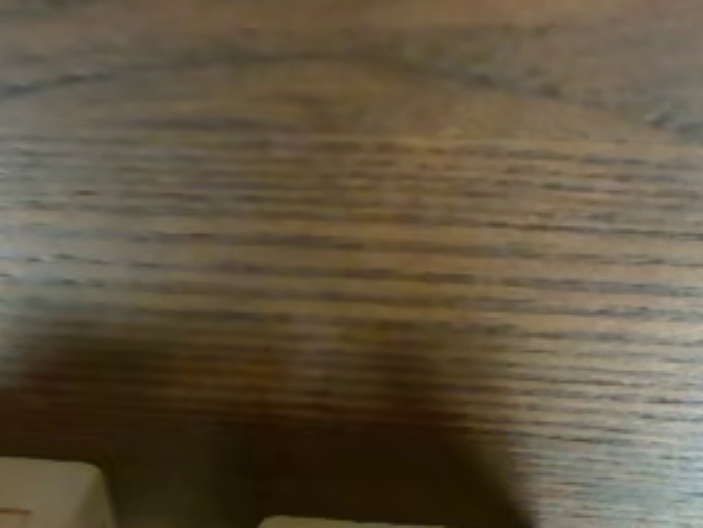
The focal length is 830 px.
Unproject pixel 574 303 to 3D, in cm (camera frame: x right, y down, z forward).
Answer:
(2.2, 0.4, 8.3)

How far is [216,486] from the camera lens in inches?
3.83

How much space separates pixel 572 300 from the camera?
83 mm

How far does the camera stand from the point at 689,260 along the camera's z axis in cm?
8.0

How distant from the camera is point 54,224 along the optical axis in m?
0.085

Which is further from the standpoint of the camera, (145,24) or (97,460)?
(97,460)

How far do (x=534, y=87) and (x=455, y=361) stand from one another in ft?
0.095

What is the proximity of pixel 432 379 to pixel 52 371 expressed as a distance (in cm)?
4.3

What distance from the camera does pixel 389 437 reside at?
0.301ft

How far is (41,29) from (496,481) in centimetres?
6.6

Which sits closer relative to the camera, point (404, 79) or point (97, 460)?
point (404, 79)

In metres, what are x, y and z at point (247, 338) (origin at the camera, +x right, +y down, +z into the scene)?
(-0.011, 0.008, 0.088)

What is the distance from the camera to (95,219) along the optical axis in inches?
3.32

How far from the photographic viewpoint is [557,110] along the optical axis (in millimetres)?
76

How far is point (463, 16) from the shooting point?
7.4 centimetres

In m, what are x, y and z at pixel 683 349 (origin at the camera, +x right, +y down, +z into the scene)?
(0.034, 0.009, 0.084)

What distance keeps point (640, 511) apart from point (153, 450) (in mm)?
57

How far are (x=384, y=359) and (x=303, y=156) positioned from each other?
2.3 centimetres

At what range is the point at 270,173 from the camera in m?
0.080
